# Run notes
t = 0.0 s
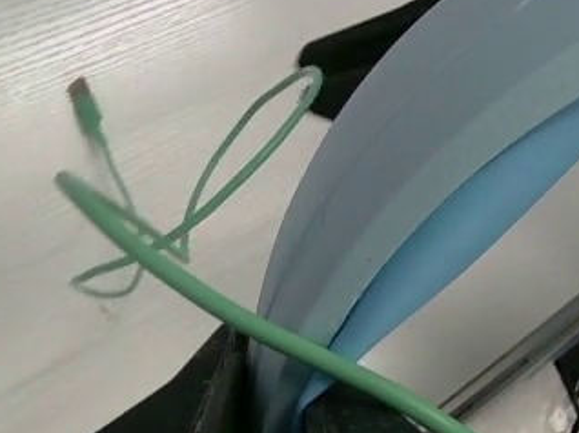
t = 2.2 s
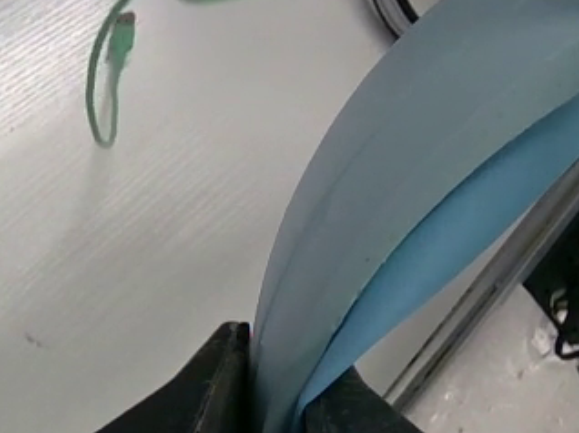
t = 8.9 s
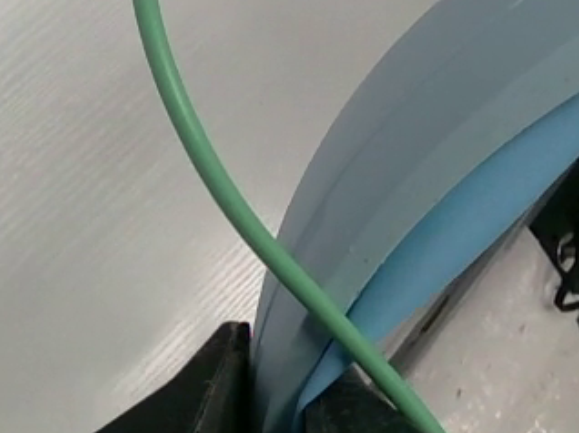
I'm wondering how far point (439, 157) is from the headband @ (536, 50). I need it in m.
0.017 m

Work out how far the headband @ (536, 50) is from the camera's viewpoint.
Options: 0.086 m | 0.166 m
0.086 m

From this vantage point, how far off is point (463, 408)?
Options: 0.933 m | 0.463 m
0.463 m

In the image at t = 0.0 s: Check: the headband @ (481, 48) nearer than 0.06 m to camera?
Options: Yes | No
No

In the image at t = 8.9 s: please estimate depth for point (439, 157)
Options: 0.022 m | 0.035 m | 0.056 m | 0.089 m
0.089 m

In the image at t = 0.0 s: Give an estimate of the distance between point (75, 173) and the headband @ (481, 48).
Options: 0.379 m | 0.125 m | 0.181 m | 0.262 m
0.379 m

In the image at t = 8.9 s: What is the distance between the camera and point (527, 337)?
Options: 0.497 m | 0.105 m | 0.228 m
0.497 m

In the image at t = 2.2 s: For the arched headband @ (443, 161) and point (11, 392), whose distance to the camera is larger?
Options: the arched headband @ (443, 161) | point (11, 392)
point (11, 392)

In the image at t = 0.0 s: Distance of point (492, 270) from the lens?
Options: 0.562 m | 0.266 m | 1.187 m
0.562 m

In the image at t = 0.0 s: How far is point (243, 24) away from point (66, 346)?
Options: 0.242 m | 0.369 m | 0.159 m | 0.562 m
0.242 m

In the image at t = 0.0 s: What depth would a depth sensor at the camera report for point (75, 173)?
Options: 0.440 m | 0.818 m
0.440 m

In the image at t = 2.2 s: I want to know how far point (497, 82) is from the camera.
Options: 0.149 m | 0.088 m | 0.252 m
0.088 m

